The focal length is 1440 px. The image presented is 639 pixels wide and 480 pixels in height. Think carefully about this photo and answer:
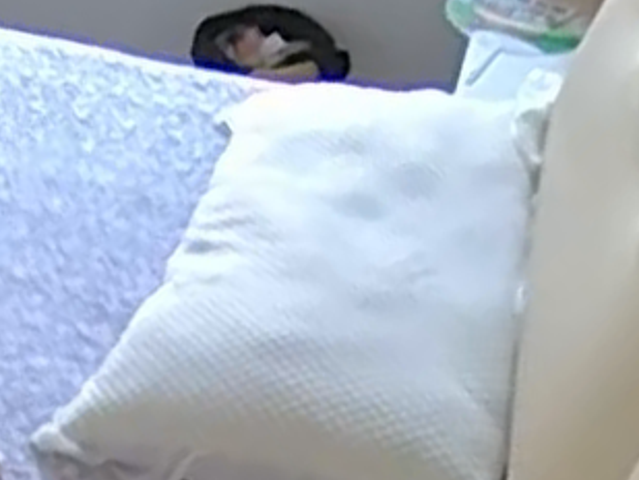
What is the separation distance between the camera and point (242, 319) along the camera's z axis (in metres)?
1.44

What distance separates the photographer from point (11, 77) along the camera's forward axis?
184.9cm

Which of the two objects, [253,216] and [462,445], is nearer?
[462,445]

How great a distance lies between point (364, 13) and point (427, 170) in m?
0.91

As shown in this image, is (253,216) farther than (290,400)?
Yes

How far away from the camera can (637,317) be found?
117.9 centimetres

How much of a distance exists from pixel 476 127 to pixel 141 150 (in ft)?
1.39

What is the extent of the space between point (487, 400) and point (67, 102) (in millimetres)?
716

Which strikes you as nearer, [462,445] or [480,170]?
[462,445]

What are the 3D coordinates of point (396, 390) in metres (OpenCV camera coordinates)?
(0.072, 0.144, 1.391)

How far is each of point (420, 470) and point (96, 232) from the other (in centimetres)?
54.2

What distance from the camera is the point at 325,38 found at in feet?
8.14

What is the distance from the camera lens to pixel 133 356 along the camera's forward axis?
1438 mm

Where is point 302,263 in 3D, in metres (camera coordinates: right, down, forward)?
(-0.018, 0.025, 1.488)

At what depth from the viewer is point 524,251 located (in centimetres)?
157.9

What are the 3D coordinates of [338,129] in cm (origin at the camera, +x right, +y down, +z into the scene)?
(2.0, -12.8, 168.2)

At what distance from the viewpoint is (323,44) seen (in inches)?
97.49

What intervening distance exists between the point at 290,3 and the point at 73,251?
0.96 metres

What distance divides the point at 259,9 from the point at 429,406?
1.24 meters

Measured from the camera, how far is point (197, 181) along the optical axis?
1.77 meters

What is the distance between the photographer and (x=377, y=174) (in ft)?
5.27
